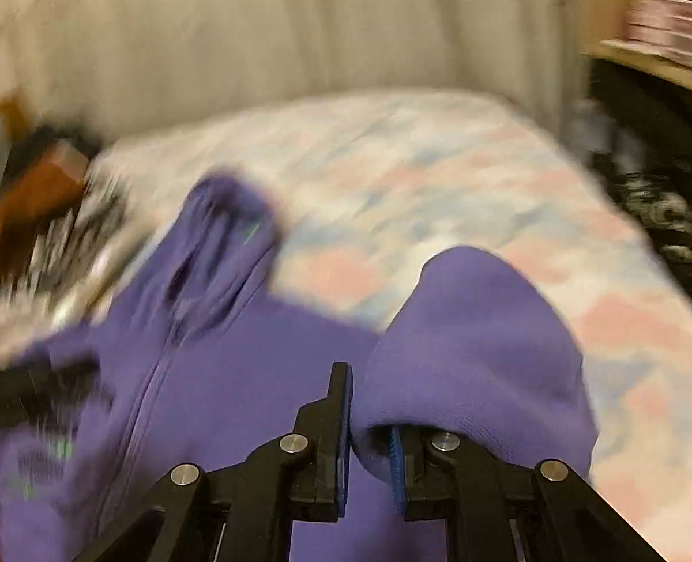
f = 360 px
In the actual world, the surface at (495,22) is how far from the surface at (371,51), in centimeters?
44
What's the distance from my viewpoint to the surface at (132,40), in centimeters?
97
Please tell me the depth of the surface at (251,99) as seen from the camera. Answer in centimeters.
119
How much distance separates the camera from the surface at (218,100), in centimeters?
119
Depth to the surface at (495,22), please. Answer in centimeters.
83
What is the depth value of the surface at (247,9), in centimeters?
94
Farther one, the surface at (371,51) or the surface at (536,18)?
surface at (371,51)
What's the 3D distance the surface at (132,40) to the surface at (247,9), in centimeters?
49
